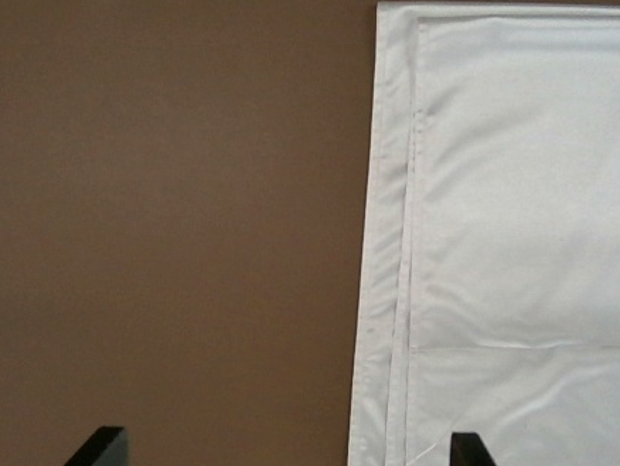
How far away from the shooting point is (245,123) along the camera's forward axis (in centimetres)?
60.7

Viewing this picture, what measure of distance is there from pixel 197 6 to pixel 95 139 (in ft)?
0.60

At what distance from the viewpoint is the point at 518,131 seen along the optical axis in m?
0.58

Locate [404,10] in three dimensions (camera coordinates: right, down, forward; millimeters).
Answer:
(99, -233, 580)

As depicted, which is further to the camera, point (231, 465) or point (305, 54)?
point (231, 465)

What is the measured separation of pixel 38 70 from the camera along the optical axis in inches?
24.38

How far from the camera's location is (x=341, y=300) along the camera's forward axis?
61.3 centimetres

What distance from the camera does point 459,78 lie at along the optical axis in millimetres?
581

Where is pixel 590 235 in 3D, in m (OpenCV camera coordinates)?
(0.305, 0.003, 0.585)

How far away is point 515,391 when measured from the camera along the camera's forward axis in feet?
1.98

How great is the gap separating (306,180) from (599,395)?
0.41 m

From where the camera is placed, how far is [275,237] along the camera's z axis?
0.61 metres

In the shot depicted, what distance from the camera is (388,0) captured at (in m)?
0.59

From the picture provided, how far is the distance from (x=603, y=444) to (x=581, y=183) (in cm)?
29.5

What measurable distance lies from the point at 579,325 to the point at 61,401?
1.970 feet

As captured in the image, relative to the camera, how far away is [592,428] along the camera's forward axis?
0.60 meters

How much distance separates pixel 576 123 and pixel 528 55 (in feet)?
0.29

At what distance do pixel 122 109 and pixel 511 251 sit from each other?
17.95 inches

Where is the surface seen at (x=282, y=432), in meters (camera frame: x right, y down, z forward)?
(-0.032, 0.231, 0.629)

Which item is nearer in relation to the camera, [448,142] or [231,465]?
[448,142]
